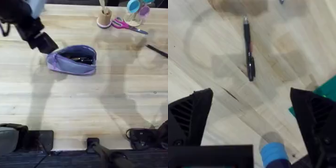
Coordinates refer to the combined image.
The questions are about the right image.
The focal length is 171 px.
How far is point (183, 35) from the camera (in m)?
0.33
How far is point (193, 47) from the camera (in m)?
0.34
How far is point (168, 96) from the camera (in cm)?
38.1
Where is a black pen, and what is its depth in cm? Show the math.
Location: (248, 49)
Edge pixels: (246, 16), (252, 81)
Span in the image = √((252 − 246)² + (81 − 16)²) = 65 px
Physical span ≈ 13.9 cm
Depth = focal length × physical span / span in the image = 171 × 13.9 / 65 = 36.6 cm
